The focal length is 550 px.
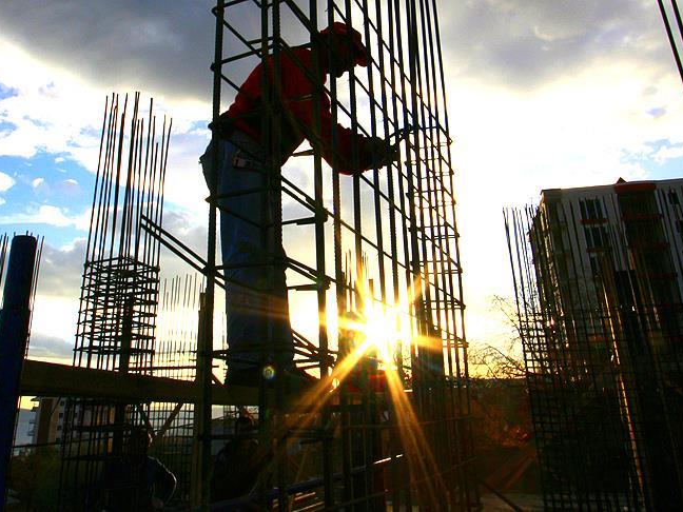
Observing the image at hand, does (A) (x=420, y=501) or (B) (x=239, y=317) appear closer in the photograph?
(B) (x=239, y=317)

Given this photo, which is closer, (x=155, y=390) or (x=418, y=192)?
(x=155, y=390)

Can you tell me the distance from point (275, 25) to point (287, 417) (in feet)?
7.41

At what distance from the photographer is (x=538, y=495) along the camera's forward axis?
13.6 meters

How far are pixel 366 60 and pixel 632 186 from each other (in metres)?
32.2

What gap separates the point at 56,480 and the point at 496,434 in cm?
1115

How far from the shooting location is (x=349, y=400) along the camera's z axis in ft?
14.8

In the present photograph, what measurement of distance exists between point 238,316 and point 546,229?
912cm

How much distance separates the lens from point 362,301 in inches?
169

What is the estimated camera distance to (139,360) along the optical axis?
8084 mm

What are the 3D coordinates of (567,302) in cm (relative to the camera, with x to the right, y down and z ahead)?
(463, 97, 1171)

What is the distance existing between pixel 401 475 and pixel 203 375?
2940mm

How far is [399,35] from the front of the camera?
6.46 meters

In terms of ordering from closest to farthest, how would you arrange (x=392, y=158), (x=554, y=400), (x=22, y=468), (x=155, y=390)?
(x=155, y=390)
(x=392, y=158)
(x=554, y=400)
(x=22, y=468)

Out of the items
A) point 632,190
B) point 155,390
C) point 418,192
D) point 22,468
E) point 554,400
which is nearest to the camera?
point 155,390

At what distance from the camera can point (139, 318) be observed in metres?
8.46

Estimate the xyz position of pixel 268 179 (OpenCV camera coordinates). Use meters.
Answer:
(-0.42, -0.43, 3.07)

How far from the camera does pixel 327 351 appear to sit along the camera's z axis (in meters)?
3.26

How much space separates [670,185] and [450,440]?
31.7 metres

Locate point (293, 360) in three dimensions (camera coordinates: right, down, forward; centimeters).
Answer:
(-29, 63, 328)

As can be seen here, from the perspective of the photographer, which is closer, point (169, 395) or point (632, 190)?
point (169, 395)

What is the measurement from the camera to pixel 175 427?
941 cm

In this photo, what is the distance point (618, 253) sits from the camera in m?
11.9
